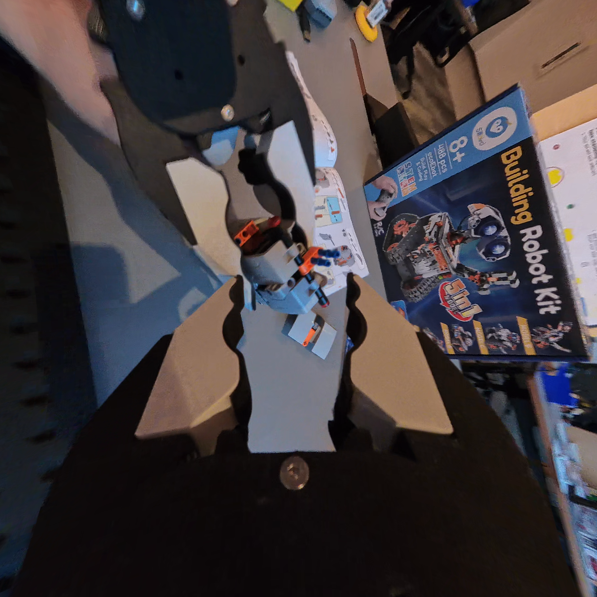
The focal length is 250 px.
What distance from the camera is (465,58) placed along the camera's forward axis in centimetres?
453.5

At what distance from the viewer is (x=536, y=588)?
3.9cm

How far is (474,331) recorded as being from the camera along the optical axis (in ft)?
1.142

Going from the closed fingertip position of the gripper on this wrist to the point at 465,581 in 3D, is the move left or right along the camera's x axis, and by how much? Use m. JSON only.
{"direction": "right", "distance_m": 0.027}

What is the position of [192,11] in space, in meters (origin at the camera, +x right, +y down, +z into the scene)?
(-0.042, -0.115, 0.100)

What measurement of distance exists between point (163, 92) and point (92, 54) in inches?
2.01

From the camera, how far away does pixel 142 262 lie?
0.696 feet

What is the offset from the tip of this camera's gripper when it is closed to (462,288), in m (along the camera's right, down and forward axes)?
(0.232, -0.001, 0.200)

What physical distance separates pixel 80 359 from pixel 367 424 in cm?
19.1

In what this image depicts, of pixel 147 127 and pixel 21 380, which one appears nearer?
pixel 147 127

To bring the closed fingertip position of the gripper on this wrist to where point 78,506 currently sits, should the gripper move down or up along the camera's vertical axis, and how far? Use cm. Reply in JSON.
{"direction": "down", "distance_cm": 5.4}

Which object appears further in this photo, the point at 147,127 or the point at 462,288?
the point at 462,288

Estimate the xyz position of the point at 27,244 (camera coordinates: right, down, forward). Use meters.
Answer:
(-0.169, -0.034, 0.156)

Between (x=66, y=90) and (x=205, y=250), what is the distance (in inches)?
4.00

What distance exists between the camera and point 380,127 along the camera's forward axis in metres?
0.525

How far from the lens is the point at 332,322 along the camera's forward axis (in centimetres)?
34.9

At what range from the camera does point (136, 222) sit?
215mm

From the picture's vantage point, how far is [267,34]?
0.117m

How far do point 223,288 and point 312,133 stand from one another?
0.359ft

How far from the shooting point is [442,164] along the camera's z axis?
0.356 meters

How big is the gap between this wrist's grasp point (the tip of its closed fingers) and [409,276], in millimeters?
316

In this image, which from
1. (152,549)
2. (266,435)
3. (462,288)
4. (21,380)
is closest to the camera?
(152,549)

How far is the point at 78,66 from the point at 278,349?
250 mm

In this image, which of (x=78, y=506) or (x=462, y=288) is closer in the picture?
(x=78, y=506)

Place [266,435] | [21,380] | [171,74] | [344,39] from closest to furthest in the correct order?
[171,74] → [21,380] → [266,435] → [344,39]

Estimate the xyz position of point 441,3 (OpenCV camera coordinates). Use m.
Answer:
(0.912, -1.882, 1.598)

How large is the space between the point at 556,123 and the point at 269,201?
1.486 feet
